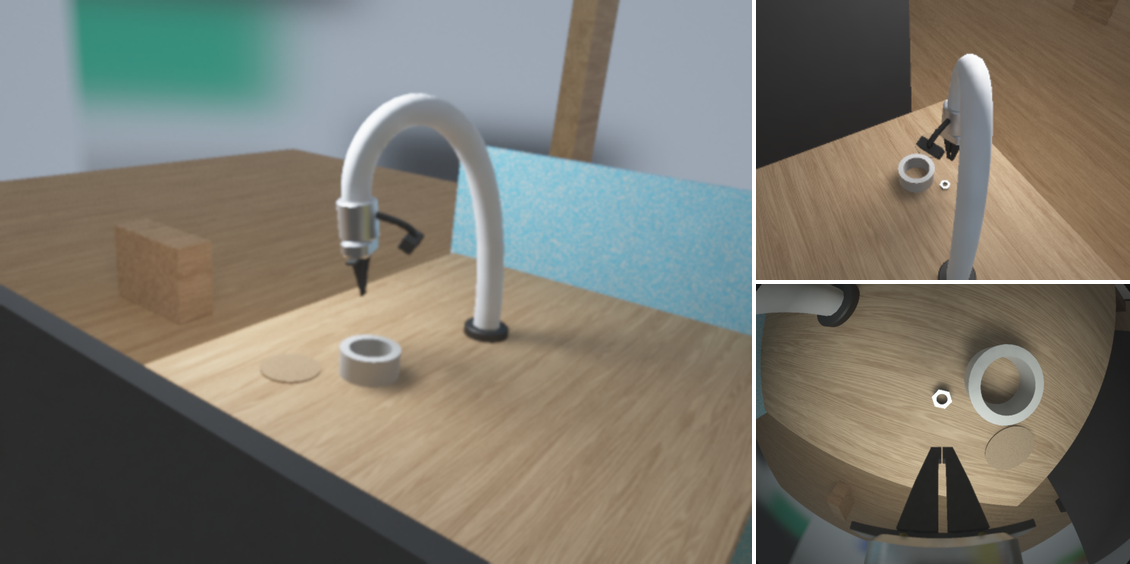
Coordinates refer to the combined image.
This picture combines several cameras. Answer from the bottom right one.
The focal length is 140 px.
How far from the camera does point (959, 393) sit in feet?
0.695

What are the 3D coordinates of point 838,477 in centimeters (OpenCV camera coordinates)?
(-127.2, 65.0, 132.1)

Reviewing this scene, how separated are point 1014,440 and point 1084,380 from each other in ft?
0.682

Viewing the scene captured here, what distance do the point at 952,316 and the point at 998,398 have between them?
0.143m

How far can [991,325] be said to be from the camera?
0.536 ft

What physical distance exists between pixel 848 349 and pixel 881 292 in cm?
10.9

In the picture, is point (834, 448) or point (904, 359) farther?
point (834, 448)

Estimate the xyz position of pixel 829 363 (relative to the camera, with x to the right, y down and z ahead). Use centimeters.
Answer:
(-20.9, -11.3, 18.9)

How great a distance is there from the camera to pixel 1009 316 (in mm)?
153

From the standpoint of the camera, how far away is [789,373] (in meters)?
0.188

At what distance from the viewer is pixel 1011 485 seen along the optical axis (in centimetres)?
30.3

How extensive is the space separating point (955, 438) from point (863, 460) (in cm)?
21.3

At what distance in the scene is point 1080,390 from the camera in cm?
19.1

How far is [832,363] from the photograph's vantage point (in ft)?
0.623

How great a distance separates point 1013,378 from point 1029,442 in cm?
12.9

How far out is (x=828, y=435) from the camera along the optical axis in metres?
0.259

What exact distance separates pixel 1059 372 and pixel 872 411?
13.36 inches

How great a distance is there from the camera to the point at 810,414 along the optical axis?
0.237 meters

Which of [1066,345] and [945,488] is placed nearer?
[1066,345]

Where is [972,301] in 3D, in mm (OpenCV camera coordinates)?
(43, -174, 149)

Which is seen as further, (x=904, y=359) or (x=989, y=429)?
(x=989, y=429)
